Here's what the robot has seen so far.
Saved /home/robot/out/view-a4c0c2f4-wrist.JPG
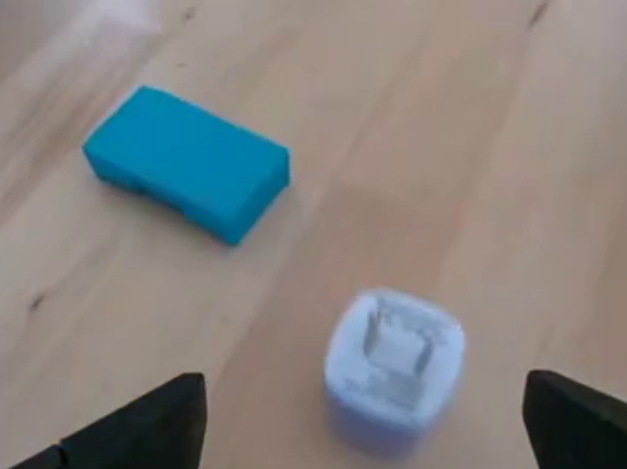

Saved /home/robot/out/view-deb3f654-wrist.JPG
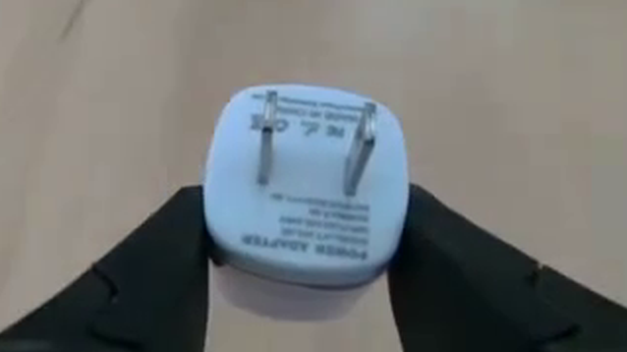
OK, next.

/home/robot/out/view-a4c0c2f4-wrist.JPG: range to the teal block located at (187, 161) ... 0.184 m.
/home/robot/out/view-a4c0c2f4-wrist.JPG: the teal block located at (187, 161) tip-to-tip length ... 0.065 m.
